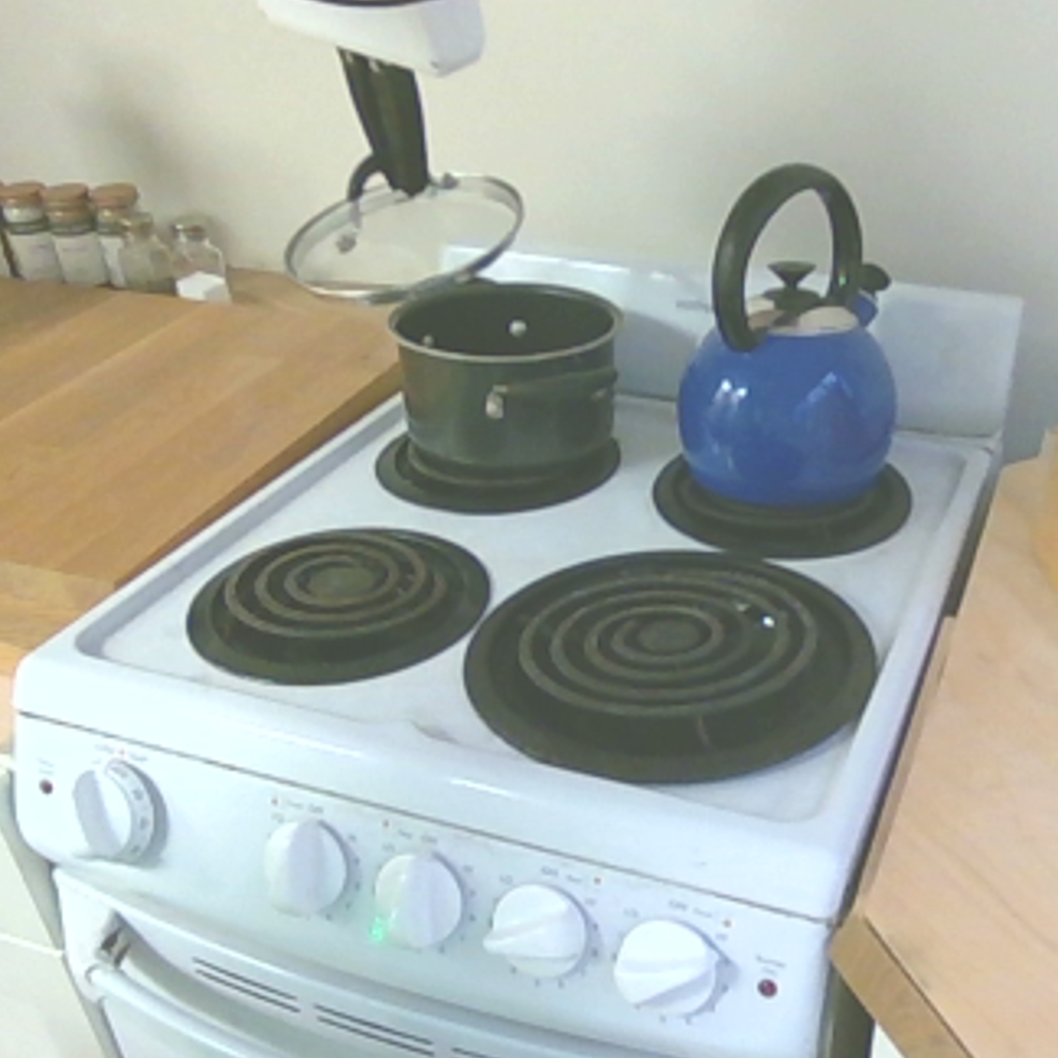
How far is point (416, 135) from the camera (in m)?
0.826
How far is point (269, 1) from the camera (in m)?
0.816
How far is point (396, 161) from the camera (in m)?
0.829
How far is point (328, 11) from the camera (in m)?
0.772
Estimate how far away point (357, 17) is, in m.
0.753
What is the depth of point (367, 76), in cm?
79.6
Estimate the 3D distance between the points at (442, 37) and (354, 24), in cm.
8.1
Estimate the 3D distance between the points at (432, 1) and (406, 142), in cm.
13.1
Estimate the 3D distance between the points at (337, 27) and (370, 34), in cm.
3.6
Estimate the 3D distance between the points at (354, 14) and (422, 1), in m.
0.077
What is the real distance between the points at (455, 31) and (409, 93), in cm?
9.7
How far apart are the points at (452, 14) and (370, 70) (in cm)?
9.9
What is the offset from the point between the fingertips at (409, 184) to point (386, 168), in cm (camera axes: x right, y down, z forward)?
-1.2, -0.6, -1.3
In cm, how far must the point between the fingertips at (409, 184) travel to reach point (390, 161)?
2.4
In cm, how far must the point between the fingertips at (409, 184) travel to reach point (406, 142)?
3.7
